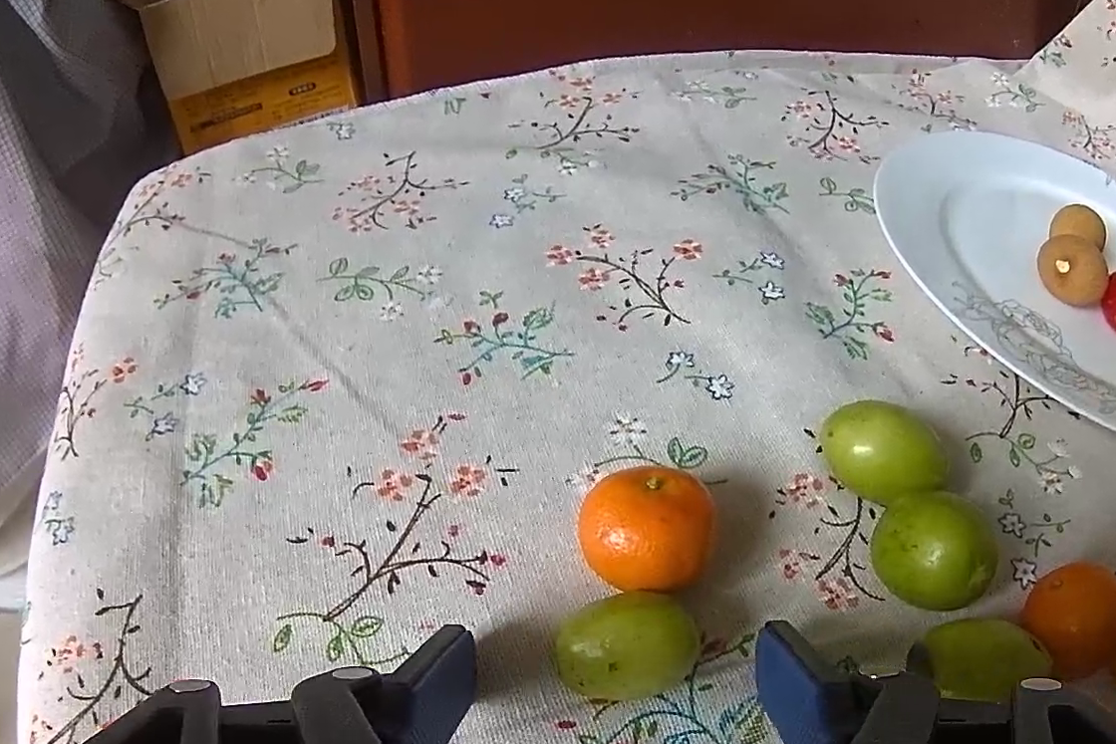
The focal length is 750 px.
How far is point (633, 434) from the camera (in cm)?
21.2
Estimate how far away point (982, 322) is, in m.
0.230
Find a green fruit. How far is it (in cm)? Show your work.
Location: (627, 645)
Edge pixels: (555, 659), (698, 633)
Apparent size = √((698 − 555)² + (659 − 633)²) = 145 px
Real size ≈ 3.1 cm
Depth = focal length × real size ÷ apparent size = 750 × 3.1 ÷ 145 = 16.0 cm
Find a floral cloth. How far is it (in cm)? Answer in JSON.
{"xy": [367, 350], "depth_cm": 22.7}
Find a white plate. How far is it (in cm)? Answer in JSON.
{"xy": [965, 205], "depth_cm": 29.0}
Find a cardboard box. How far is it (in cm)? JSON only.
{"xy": [250, 53], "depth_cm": 37.1}
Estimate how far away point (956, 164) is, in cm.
30.5
